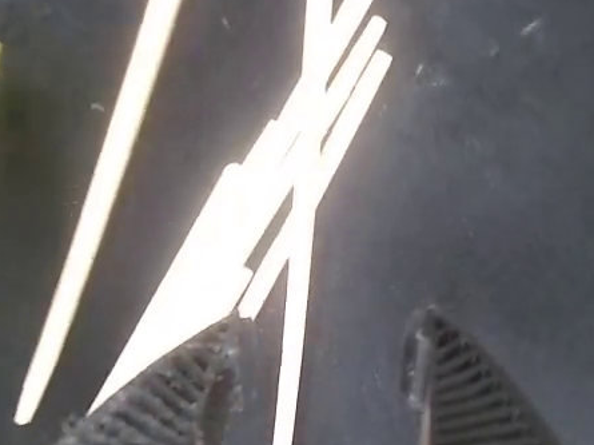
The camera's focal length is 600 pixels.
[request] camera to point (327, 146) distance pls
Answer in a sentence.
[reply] From where the picture was taken, point (327, 146) is about 15.8 cm away.
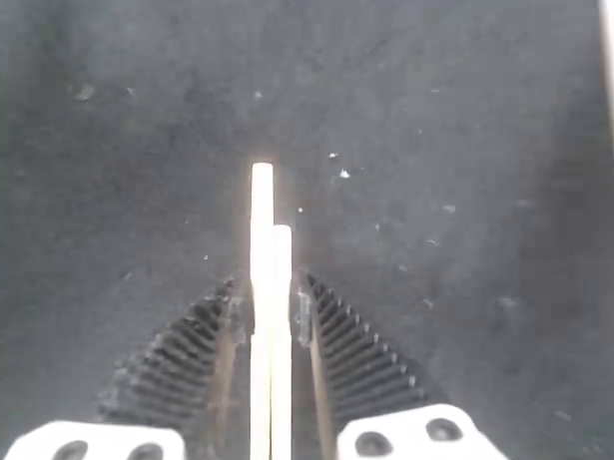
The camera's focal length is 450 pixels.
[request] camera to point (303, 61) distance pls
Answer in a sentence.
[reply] From where the picture was taken, point (303, 61) is about 11.7 cm away.
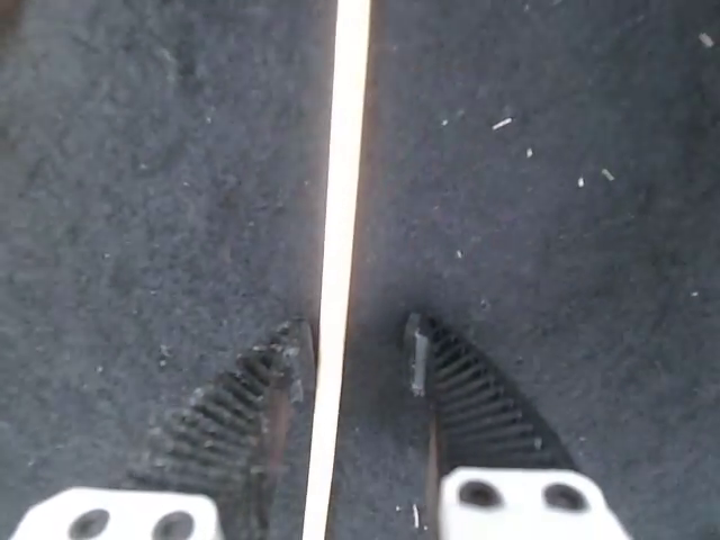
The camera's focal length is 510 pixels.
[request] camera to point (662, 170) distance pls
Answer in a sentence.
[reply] From where the picture was taken, point (662, 170) is about 10.9 cm away.
